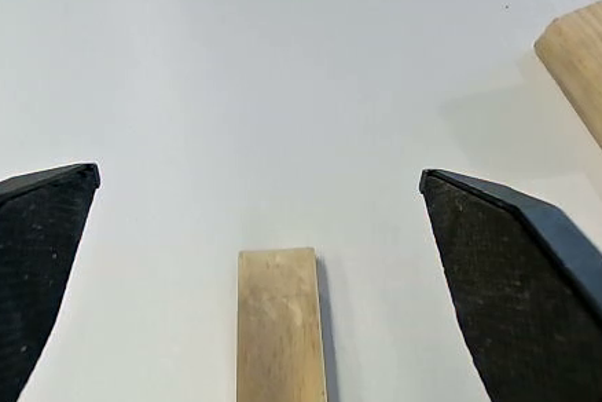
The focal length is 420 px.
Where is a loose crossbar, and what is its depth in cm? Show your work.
Position in the image: (279, 342)
Edge pixels: (238, 345), (322, 345)
Apparent span = 322 − 238 = 84 px
Actual span ≈ 2.5 cm
Distance = focal length × actual span / apparent span = 420 × 2.5 / 84 = 12.5 cm
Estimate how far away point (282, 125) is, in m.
0.178
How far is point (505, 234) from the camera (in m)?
0.066
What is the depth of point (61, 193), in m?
0.082
